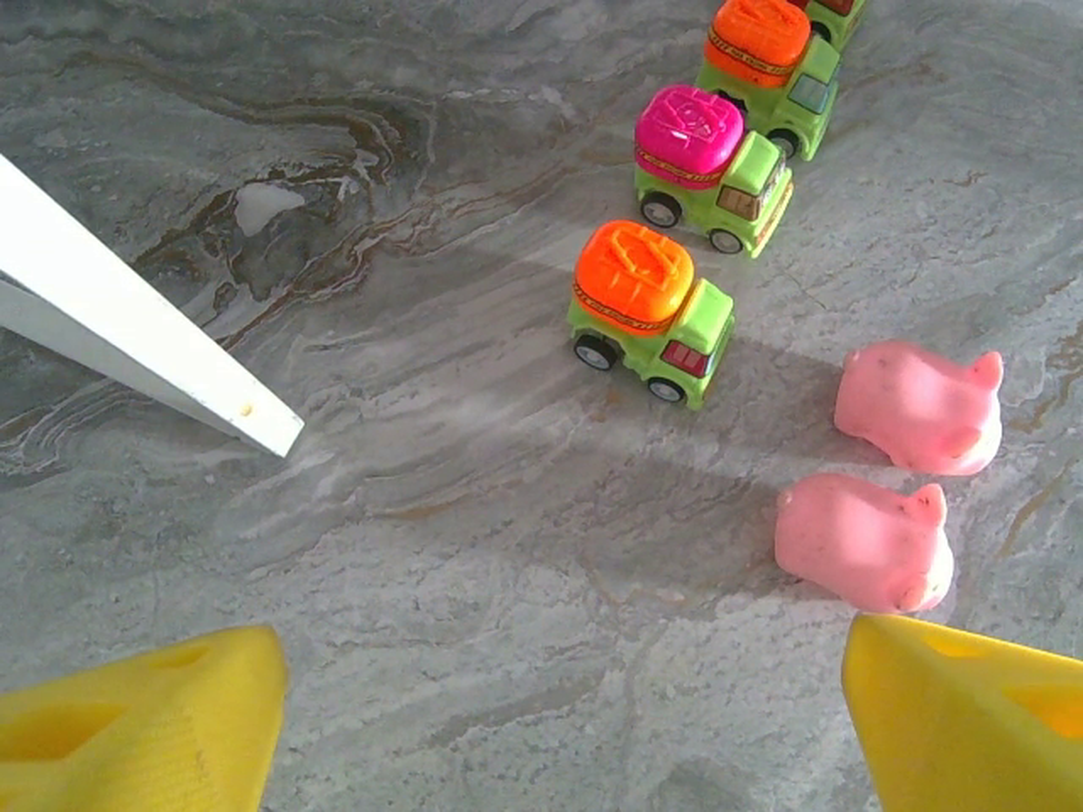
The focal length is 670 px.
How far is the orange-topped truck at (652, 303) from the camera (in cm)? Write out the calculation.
True size ≈ 3.6 cm
Endpoints: (625, 364), (679, 245)
Apparent size = √((679 - 625)² + (364 - 245)²) = 131 px
Depth = focal length · true size / apparent size = 670 · 3.6 / 131 = 18.4 cm
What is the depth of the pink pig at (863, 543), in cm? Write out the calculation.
True size ≈ 4.3 cm
Endpoints: (775, 534), (951, 553)
Apparent size = √((951 - 775)² + (553 - 534)²) = 177 px
Depth = focal length · true size / apparent size = 670 · 4.3 / 177 = 16.3 cm
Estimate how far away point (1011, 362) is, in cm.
20.6
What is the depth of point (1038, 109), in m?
0.240
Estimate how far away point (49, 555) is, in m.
0.175
